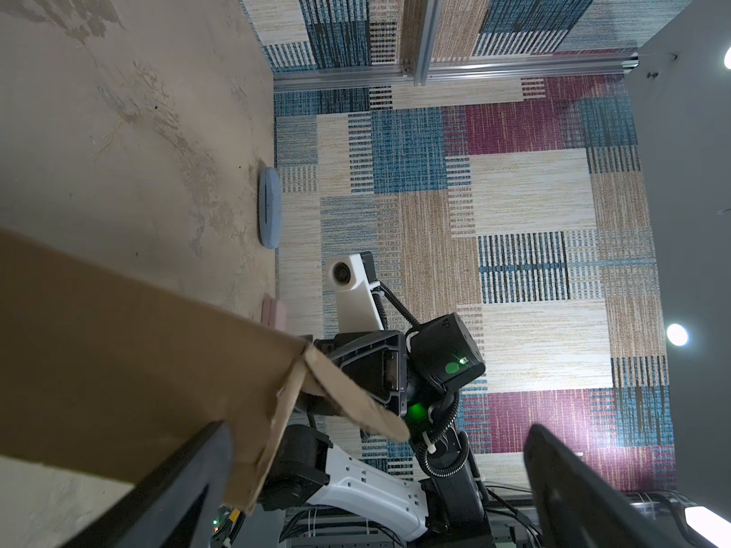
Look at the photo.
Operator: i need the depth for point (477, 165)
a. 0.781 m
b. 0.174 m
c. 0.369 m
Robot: a.
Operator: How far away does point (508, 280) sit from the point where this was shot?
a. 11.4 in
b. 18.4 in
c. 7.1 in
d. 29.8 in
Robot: d.
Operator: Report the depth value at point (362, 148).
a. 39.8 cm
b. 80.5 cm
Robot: b.
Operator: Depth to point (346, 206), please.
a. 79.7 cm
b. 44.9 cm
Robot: a.
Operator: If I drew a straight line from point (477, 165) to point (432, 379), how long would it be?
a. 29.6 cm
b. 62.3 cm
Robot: b.
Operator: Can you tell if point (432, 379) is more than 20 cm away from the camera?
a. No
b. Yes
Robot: b.
